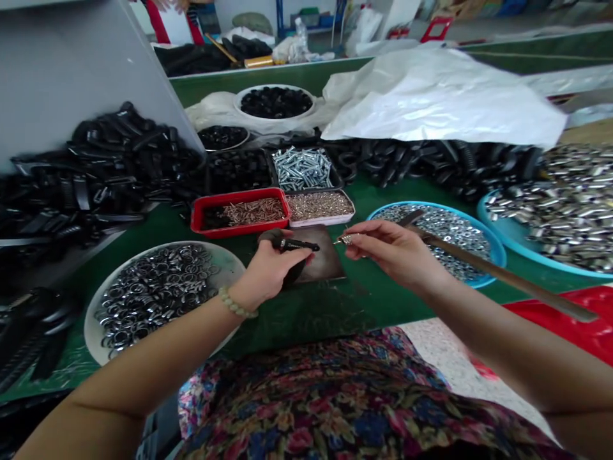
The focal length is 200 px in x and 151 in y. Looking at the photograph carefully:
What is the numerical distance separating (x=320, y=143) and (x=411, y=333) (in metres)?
1.182

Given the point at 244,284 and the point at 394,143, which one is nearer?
the point at 244,284

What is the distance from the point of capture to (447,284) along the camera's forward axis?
0.236 meters

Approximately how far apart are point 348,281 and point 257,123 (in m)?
0.641

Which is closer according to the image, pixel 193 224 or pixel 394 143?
pixel 193 224

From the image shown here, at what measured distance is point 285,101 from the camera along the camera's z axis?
64.0 cm

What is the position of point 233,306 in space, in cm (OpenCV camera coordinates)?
(-8.4, 11.6, 21.8)

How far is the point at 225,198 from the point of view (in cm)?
41.3

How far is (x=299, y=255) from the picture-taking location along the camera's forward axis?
0.268 metres

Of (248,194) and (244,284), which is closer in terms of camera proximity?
(244,284)

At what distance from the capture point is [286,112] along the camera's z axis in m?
0.590

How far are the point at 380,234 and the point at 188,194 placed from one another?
1.440 feet

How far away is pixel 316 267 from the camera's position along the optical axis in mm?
393

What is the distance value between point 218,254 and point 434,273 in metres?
0.353

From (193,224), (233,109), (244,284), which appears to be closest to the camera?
(244,284)

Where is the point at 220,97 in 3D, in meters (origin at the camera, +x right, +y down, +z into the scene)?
(-0.282, -0.574, 0.582)

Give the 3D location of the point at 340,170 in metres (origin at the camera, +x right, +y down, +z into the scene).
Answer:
(0.086, -0.208, 0.523)

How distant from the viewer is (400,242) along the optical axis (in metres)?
0.248

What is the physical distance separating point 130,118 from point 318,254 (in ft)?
2.029

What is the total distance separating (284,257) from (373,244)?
10.9 cm

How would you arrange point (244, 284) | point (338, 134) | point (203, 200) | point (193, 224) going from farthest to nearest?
1. point (338, 134)
2. point (203, 200)
3. point (193, 224)
4. point (244, 284)

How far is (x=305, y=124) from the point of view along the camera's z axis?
0.614 metres

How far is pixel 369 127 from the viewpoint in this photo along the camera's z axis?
441mm
